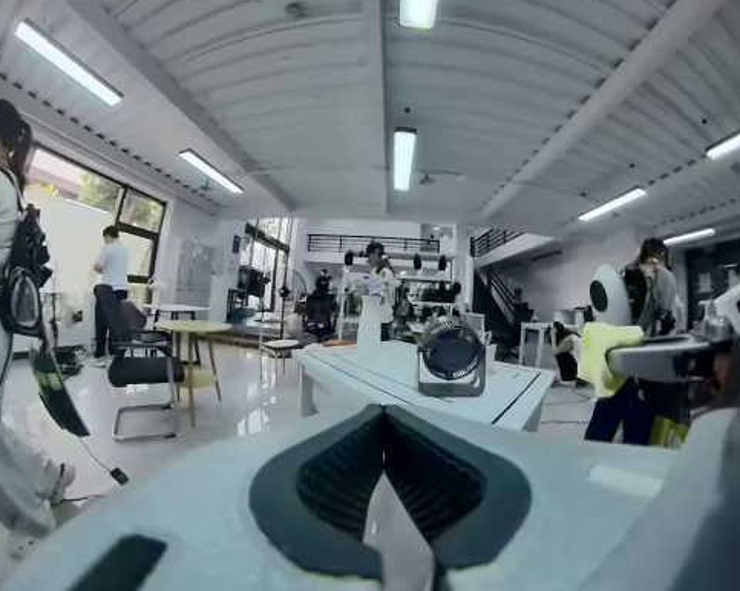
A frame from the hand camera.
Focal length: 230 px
I want to know how far the fan seen at (451, 357) is from the camera. (in m) Tell me briefly. 0.52 metres from the camera.
